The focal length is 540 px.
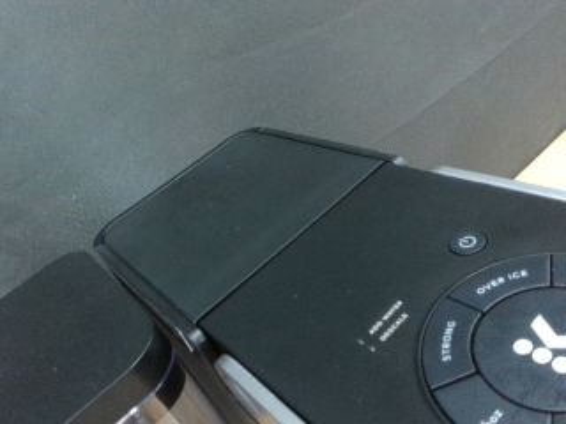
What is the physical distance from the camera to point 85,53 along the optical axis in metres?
0.36

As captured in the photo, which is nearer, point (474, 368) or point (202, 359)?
point (474, 368)

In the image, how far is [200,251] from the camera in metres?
0.24

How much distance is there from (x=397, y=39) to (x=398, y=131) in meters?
0.09

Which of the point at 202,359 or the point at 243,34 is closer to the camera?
the point at 202,359

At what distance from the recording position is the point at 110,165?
1.287ft

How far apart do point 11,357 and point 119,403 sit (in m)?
0.07

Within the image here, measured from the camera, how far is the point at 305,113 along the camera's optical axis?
466 mm

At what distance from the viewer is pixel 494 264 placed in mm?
167

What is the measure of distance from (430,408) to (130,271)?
15.9cm

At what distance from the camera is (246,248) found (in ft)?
0.75

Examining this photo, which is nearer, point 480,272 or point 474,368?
point 474,368

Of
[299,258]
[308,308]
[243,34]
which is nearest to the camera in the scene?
[308,308]

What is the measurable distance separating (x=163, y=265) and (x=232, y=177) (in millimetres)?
66

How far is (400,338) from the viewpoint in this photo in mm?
159

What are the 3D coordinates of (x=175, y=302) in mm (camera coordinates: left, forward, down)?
(46, 217, 37)

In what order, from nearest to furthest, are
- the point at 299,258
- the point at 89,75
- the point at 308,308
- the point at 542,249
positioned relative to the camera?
the point at 542,249 → the point at 308,308 → the point at 299,258 → the point at 89,75

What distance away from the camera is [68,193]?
0.38m

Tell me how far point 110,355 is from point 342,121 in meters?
0.33

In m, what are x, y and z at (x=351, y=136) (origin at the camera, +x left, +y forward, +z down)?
(-0.054, 0.494, -0.068)

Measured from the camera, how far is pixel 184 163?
432 millimetres

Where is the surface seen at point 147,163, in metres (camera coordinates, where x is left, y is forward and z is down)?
(0.109, 0.412, -0.037)

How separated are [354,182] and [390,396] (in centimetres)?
10.8
